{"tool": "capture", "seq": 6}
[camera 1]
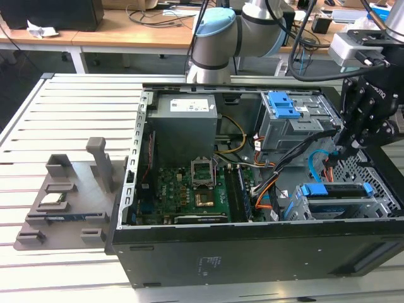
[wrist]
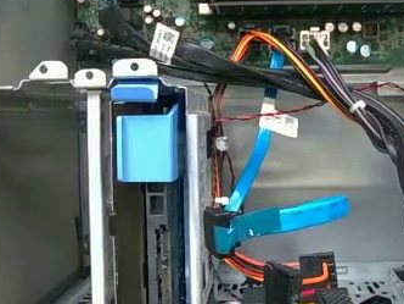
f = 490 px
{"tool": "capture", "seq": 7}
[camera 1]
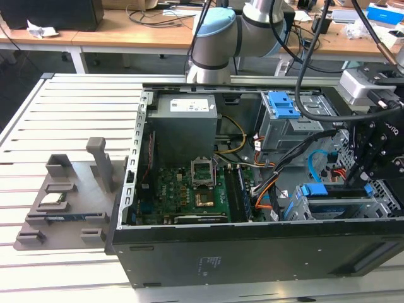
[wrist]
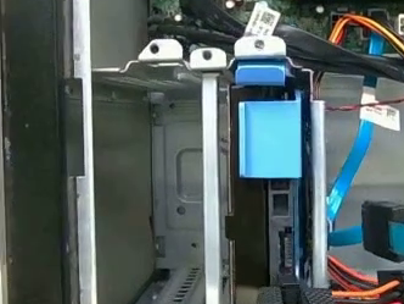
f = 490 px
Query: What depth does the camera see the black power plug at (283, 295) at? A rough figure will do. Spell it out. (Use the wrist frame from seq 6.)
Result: seventeen centimetres
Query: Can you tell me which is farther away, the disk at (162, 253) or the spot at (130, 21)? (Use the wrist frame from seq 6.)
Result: the spot at (130, 21)
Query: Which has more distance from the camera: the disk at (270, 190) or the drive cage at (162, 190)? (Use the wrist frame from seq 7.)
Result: the drive cage
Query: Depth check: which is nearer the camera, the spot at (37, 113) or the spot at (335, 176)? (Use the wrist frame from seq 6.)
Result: the spot at (37, 113)
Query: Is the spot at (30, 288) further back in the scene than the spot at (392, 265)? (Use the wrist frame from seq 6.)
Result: no
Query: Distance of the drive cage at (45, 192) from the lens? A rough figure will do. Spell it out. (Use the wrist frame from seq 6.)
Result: thirty centimetres
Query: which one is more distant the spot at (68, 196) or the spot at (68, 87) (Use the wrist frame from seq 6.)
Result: the spot at (68, 196)
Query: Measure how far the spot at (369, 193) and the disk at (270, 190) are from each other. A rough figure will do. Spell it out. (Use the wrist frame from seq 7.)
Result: seventeen centimetres
